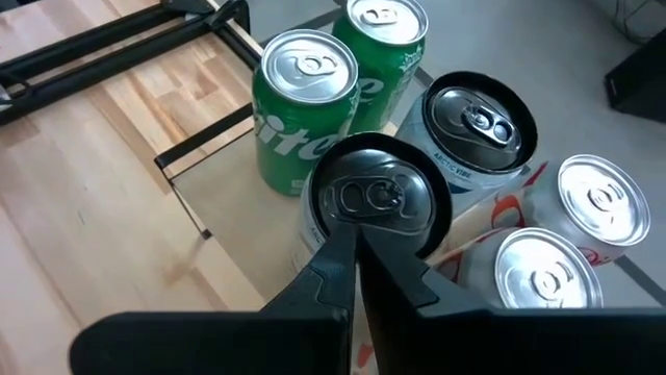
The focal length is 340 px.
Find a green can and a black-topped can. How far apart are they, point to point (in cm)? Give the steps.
Green can: pixel (306, 92), depth ≈ 18.0 cm
Black-topped can: pixel (468, 123), depth ≈ 14.5 cm
Gap in the image plane ≈ 7.6 cm
Depth gap = 18.0 - 14.5 = 3.5 cm
Straight-line distance = √(gap in the image plane² + depth gap²) = √(7.6² + 3.5²) = 8.4 cm
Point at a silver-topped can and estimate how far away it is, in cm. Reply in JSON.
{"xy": [521, 266], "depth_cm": 15.9}
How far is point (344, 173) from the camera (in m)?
0.125
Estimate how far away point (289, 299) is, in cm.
6.2
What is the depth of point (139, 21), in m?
0.499
